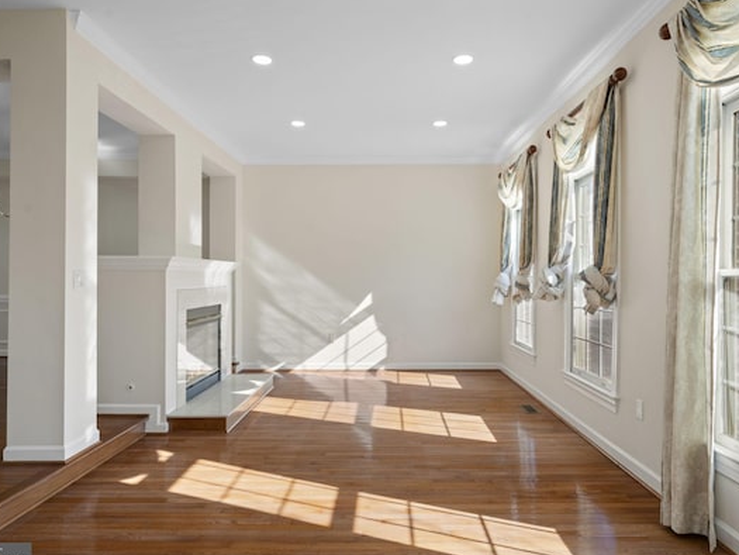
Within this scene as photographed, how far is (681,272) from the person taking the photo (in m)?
2.39

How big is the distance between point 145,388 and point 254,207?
3.33m

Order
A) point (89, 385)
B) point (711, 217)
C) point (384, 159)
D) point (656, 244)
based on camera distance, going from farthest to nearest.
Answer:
point (384, 159) → point (89, 385) → point (656, 244) → point (711, 217)

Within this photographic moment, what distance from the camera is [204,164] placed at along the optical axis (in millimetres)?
5876

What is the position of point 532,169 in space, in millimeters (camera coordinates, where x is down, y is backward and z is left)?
(-1170, -5122, -1774)

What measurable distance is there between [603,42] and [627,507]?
122 inches

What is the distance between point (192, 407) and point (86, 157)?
7.62 ft

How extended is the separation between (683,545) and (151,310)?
4022 millimetres

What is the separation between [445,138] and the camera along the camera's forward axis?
583 cm

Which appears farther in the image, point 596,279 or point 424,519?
point 596,279

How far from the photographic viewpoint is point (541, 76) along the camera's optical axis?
403 cm

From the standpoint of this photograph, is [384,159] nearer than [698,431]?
No

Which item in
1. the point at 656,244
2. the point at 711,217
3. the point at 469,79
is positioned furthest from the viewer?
the point at 469,79

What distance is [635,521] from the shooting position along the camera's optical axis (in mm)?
2558

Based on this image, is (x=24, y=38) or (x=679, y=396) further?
(x=24, y=38)

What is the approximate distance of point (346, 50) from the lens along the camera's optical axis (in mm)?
3563

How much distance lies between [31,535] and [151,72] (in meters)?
3.39

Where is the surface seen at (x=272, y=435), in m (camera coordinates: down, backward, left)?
(1.33, -4.06, 0.82)

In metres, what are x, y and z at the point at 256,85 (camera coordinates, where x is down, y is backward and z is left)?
(-1.71, -4.26, 1.00)

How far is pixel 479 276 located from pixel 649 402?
3881 millimetres

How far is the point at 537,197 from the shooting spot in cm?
508

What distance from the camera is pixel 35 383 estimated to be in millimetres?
3122

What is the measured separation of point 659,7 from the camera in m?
2.83
